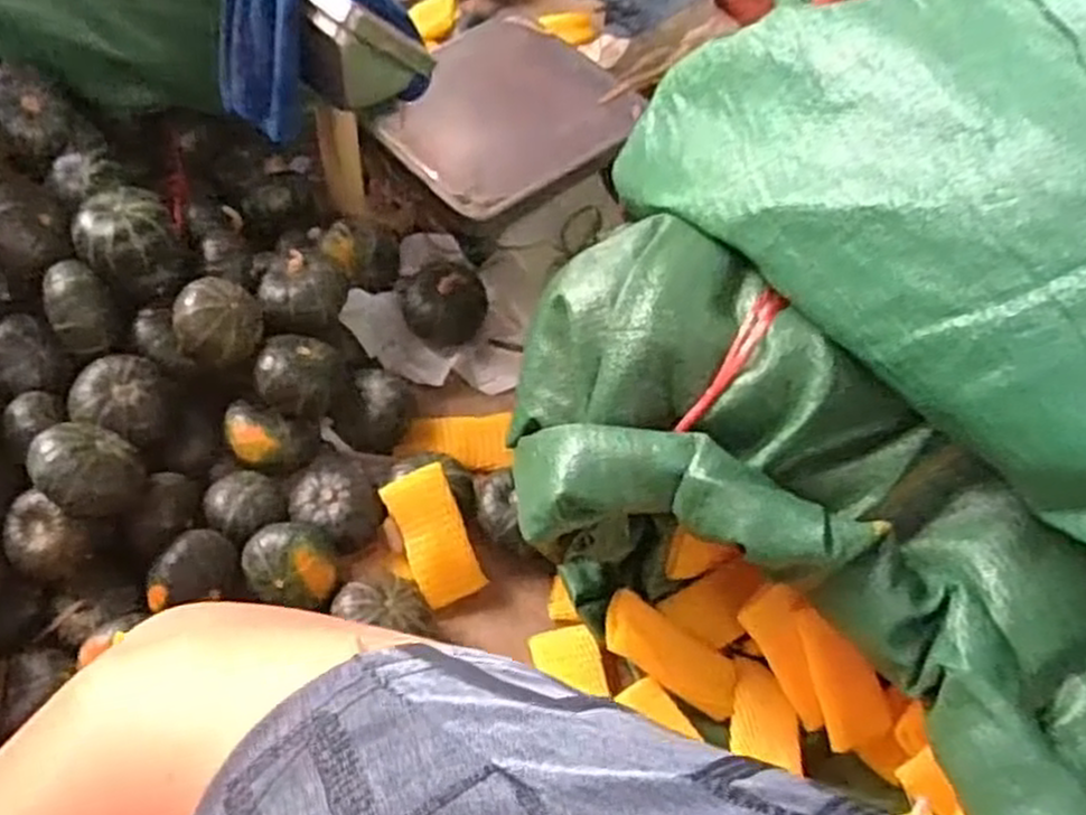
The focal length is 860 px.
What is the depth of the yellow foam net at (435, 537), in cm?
91.9
